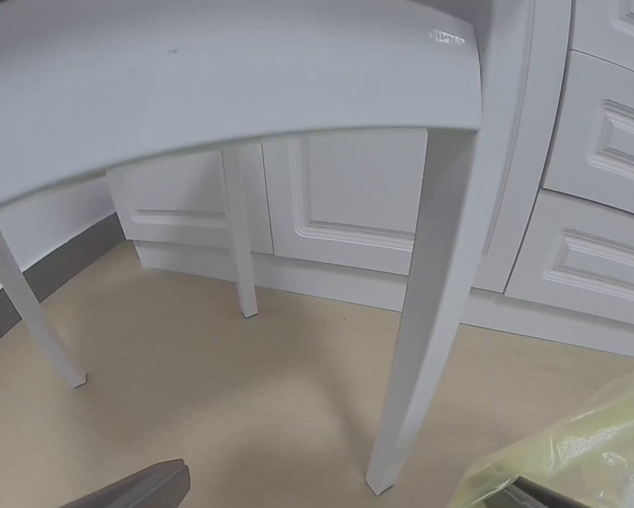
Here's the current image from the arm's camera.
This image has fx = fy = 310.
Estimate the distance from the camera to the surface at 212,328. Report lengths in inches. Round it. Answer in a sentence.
It's 21 inches away.

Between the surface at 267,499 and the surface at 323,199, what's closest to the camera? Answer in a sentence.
Pretty sure it's the surface at 267,499.

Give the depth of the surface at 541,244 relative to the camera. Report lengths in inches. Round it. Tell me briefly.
Close to 15 inches.

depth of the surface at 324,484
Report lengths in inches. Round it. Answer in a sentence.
The camera is 11 inches from the surface at 324,484.

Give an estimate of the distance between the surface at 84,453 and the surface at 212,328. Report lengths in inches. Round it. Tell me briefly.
Around 11 inches.

